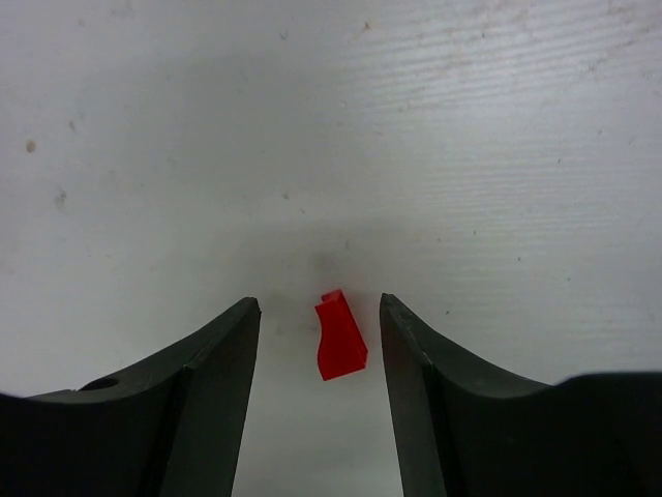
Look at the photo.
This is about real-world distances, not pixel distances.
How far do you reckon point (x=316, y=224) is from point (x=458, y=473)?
About 12.3 centimeters
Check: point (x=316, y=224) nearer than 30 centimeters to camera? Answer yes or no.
Yes
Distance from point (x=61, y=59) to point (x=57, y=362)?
About 14.6 centimeters
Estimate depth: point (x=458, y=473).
About 6.3 centimeters
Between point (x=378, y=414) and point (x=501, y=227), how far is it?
About 9.9 centimeters
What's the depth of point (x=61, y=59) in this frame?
About 17.6 centimeters
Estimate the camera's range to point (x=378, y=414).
About 18.7 centimeters
